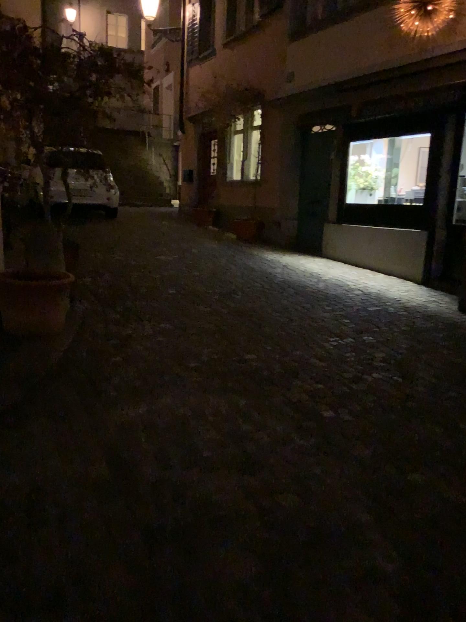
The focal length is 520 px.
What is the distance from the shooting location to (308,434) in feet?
9.01

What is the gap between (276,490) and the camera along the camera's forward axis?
2.24m

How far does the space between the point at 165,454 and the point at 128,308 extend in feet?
8.21

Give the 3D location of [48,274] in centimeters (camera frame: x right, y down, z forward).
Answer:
(-135, -22, 380)

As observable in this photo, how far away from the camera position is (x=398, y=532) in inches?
79.0

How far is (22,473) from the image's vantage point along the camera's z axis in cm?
226

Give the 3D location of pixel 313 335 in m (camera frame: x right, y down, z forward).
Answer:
(0.68, 0.26, 4.30)

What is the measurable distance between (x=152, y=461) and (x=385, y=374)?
1.88m

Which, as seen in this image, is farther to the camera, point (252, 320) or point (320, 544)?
point (252, 320)

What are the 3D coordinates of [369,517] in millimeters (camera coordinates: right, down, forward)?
(554, 862, 2084)

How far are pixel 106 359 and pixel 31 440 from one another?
1146 millimetres

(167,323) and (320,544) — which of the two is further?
(167,323)

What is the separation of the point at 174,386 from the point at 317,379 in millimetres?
960

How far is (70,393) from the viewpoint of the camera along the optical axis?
3111mm

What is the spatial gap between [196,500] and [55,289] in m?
2.23

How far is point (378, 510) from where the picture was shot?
7.00 ft

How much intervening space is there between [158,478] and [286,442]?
716 millimetres

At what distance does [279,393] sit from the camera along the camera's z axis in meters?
3.22

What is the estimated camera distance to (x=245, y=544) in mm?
1902

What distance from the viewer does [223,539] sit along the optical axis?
6.32 ft
